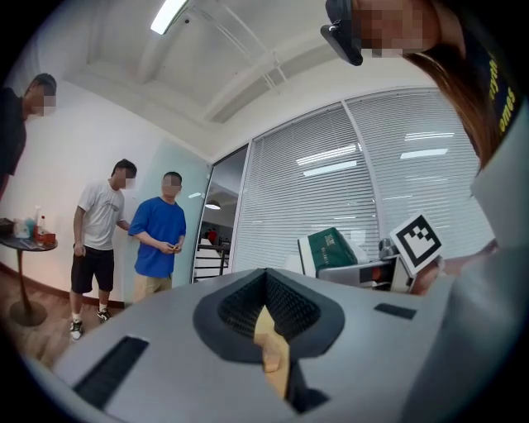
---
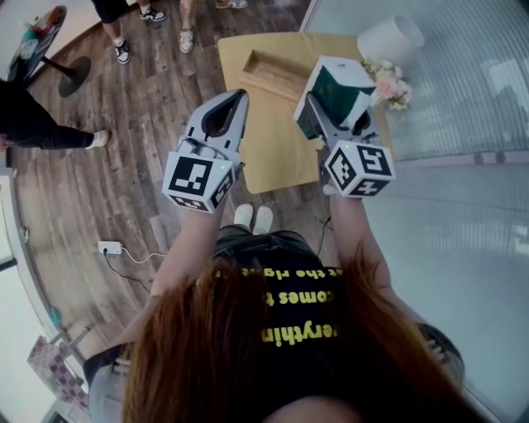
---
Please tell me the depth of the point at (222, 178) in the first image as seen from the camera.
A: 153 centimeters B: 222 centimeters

B

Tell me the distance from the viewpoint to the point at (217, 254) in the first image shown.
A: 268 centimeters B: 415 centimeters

A

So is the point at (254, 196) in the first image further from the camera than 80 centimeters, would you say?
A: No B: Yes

B

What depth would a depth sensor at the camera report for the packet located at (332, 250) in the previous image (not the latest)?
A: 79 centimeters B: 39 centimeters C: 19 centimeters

C

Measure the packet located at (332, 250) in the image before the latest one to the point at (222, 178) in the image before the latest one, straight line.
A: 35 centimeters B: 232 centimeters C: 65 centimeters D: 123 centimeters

B

